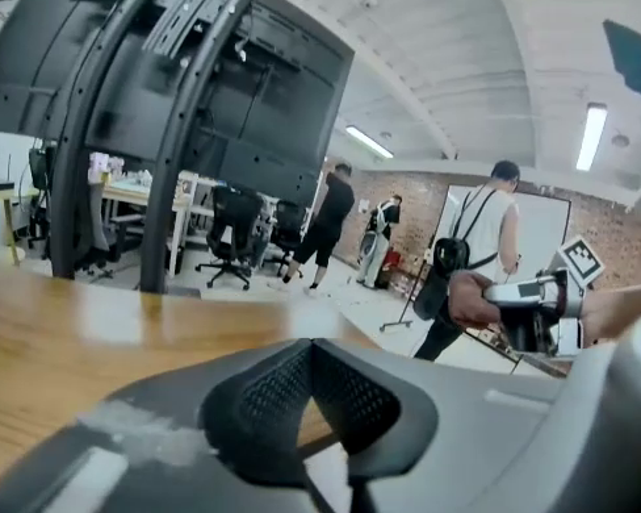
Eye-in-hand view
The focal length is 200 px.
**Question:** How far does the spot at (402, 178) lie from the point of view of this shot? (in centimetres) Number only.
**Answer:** 381.0

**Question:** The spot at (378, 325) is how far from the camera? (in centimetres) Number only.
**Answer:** 240.3

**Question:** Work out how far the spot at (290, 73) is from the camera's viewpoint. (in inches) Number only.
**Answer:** 17.9

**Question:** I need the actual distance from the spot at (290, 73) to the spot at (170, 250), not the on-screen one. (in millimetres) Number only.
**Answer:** 1987

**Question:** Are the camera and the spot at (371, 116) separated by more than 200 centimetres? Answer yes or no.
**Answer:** yes

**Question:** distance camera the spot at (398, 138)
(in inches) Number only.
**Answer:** 131.2

